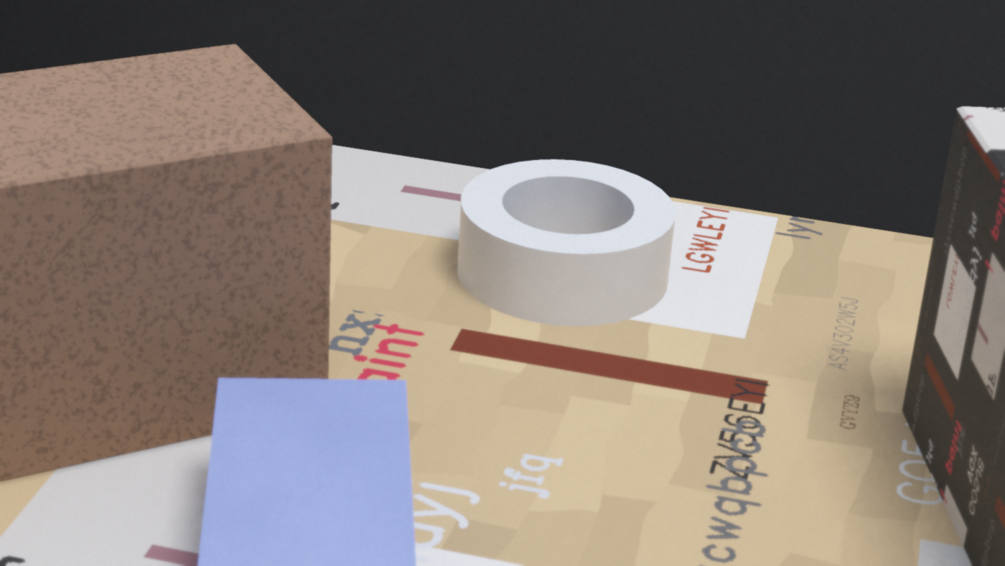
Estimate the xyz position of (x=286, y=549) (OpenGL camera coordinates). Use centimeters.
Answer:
(-3.7, -4.5, -32.8)

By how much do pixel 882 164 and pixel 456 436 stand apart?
0.36 metres

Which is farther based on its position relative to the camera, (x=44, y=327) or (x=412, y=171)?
(x=412, y=171)

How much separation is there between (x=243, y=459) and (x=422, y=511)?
0.148ft

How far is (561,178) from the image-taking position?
47.8 centimetres

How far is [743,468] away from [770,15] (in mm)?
341

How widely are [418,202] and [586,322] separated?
74mm

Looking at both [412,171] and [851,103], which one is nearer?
[412,171]

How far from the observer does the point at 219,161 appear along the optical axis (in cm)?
37.1

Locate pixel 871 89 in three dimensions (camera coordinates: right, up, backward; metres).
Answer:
(0.136, 0.072, -0.713)

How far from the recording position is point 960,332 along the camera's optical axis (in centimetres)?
38.4

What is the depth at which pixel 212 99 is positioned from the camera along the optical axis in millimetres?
392

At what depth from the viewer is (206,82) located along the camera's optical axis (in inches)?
15.73

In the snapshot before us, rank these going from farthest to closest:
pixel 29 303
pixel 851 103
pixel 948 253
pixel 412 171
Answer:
pixel 851 103 → pixel 412 171 → pixel 948 253 → pixel 29 303

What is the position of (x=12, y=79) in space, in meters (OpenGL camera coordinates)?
(-0.100, 0.042, -0.395)

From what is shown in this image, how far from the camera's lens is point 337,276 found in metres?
0.47

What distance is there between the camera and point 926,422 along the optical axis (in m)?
0.41

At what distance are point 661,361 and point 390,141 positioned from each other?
35.0cm

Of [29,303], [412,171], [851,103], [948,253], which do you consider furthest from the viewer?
[851,103]

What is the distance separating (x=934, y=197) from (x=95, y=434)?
42.3 cm

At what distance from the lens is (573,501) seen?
1.268ft

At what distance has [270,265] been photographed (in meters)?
0.39
